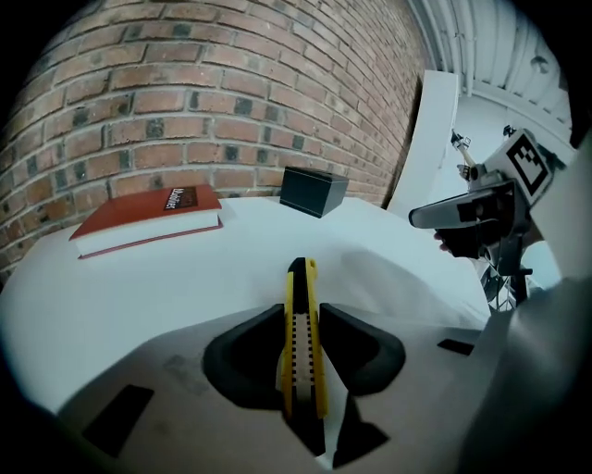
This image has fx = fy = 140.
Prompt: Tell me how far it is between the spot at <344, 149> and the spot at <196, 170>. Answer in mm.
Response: 517

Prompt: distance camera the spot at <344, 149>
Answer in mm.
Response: 492

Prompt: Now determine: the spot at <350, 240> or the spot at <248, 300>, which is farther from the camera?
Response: spot at <350, 240>

